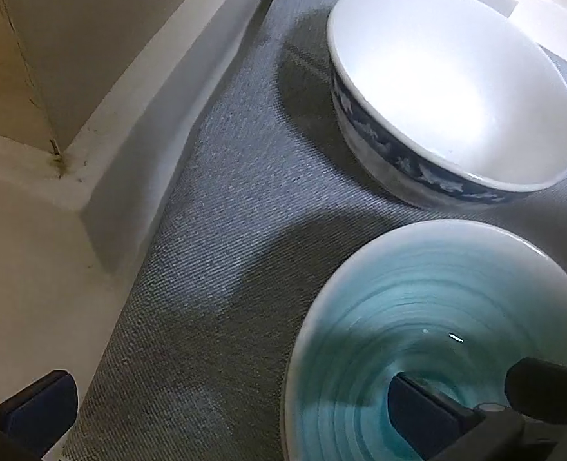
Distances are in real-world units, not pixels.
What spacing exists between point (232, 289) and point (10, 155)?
9.5cm

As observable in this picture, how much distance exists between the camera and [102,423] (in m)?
0.149

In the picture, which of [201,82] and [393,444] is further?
[201,82]

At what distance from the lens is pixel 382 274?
14.9cm

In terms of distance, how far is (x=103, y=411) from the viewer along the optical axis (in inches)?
5.93

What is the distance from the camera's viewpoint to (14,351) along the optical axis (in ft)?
0.511

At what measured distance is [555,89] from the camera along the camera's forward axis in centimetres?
19.3

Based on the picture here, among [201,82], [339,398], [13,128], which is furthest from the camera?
[201,82]

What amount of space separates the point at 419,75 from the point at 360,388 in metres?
0.149

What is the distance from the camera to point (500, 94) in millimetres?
208

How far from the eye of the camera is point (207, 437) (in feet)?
0.504

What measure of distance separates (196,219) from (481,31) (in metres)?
0.164

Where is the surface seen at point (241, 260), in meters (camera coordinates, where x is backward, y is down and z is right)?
(-0.184, 0.011, -0.016)

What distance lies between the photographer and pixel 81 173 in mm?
139

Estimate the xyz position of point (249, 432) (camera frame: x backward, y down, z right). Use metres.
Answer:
(-0.157, 0.072, -0.011)

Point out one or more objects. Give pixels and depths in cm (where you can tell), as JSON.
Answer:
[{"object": "blue patterned band", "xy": [421, 174]}, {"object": "grey mat", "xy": [224, 242], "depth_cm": 18.5}, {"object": "teal-glazed bowl", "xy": [437, 339], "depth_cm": 17.1}]

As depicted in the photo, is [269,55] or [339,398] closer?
[339,398]

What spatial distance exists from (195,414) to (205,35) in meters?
0.147
